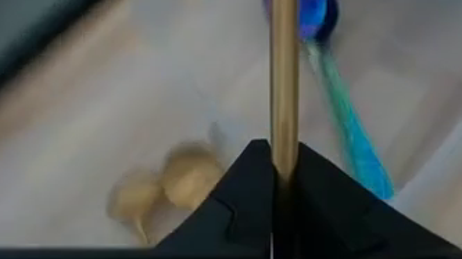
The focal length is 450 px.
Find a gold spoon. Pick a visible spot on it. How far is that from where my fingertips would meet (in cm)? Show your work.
Where the fingertips would meet: at (283, 166), depth ≈ 11.0 cm
Gold spoon: at (193, 168), depth ≈ 27.8 cm
Forward = object depth - fingertip depth = 27.8 - 11.0 = 16.8 cm
Right of the fingertips ≈ -4.0 cm
Down from the fingertips ≈ 3.1 cm
Distance = √(forward² + right² + down²) = √(16.8² + (-4.0)² + 3.1²) = 17.5 cm
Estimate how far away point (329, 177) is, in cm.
8.2
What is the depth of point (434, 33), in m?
0.310
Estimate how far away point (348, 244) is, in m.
0.061
